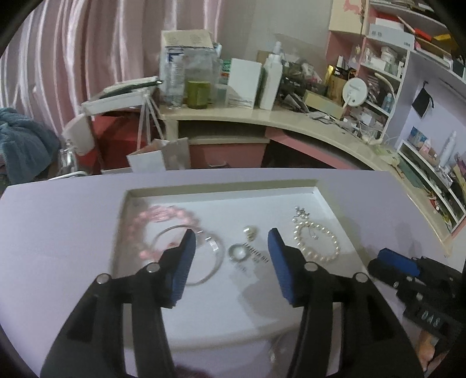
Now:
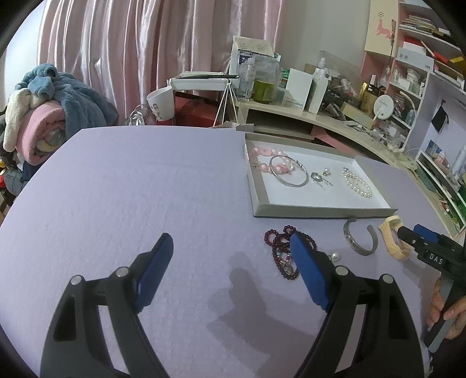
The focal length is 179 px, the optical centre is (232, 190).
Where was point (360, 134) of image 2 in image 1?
[328, 128]
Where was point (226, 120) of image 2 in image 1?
[154, 138]
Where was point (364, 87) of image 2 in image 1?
[330, 71]
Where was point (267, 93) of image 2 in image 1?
[202, 94]
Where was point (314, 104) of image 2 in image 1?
[266, 98]
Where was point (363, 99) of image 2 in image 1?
[330, 85]
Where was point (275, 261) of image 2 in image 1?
out of view
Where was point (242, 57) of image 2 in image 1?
[171, 55]
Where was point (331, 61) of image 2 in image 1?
[289, 44]
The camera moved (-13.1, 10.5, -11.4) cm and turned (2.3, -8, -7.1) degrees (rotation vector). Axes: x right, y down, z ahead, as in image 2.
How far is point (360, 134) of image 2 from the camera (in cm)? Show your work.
Same point in image 1: (328, 128)
Lens distortion: too large to triangulate
Depth by eye ≈ 70.1 cm
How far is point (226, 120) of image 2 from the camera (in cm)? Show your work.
Same point in image 1: (154, 138)
Lens distortion: too large to triangulate
Depth by eye ≈ 67.9 cm
